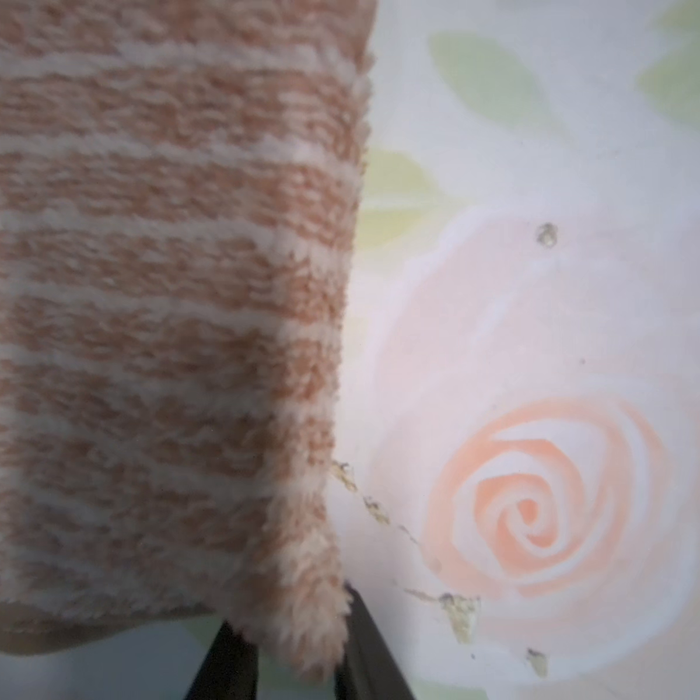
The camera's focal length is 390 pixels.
Is the brown striped dishcloth near column 73, row 198 on the left or right of the gripper as seen in the photo?
=> left
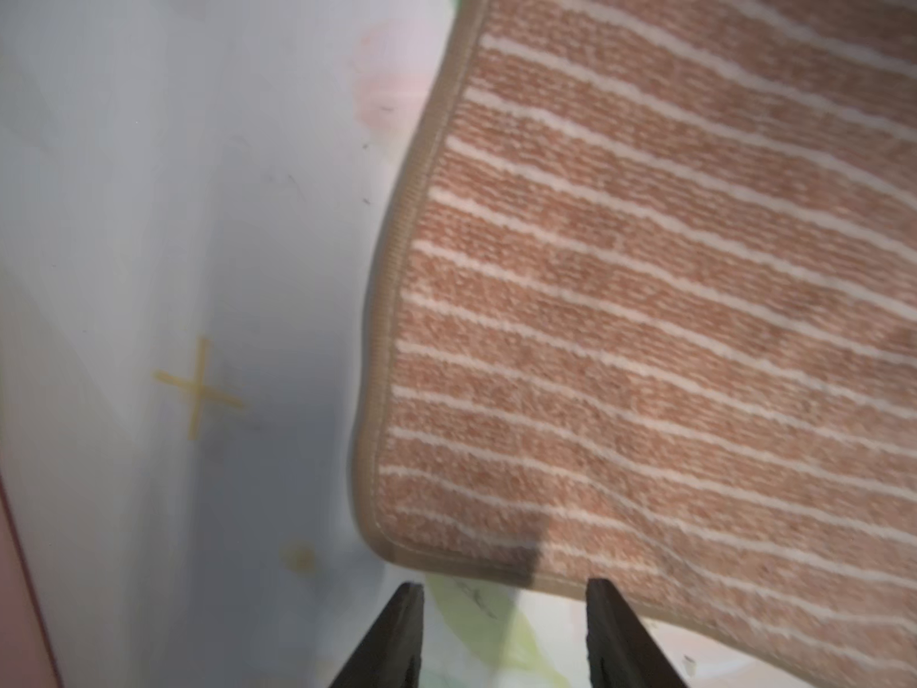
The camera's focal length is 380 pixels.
Is the brown striped dishcloth near column 717, row 380 on the left or right of the gripper as seen in the photo?
=> right
